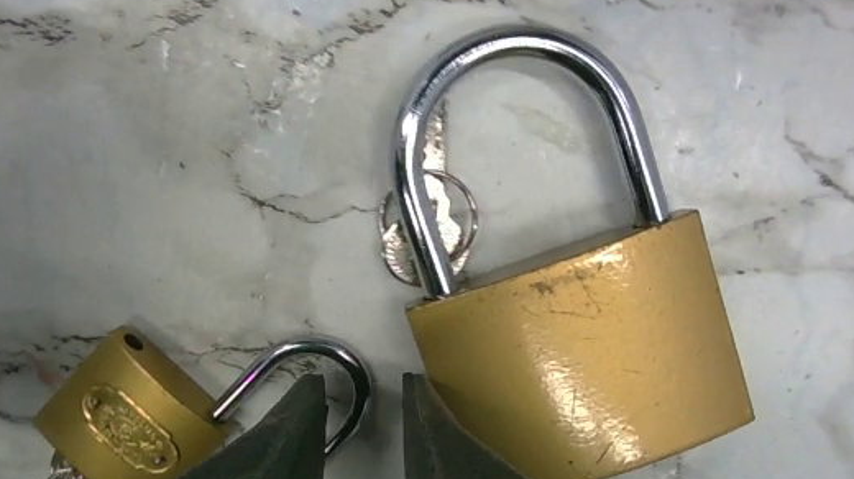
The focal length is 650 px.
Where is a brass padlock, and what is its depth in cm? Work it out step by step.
Location: (585, 360)
Opposite edges: (480, 32), (617, 472)
Size in pixels = sqrt((617 - 480)^2 + (472 - 32)^2) = 461 px
Real size: about 10.1 cm
Distance from the camera = focal length * real size / size in pixels = 650 * 10.1 / 461 = 14.2 cm
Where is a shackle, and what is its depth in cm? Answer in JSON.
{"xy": [486, 45], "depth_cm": 14.0}
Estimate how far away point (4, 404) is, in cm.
16.3
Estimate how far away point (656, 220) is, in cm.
14.0
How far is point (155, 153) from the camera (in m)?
0.150
